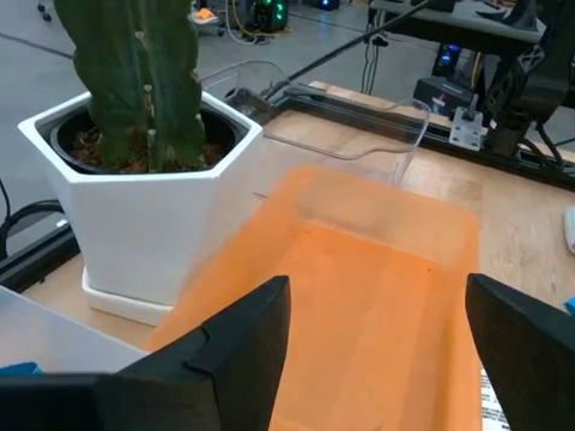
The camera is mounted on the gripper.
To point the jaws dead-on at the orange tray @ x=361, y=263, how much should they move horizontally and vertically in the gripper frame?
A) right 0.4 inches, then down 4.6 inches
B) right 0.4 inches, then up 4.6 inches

A)

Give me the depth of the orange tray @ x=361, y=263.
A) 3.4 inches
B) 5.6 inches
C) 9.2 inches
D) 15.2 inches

D)

